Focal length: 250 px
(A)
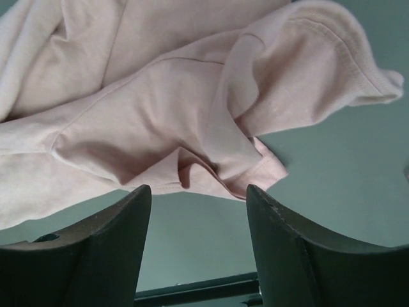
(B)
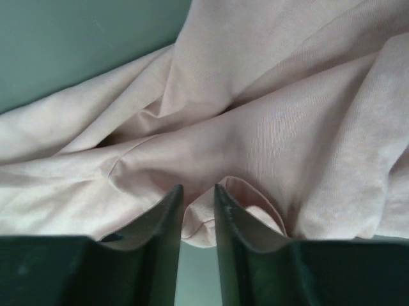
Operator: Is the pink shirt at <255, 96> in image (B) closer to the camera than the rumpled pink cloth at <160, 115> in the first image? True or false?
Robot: true
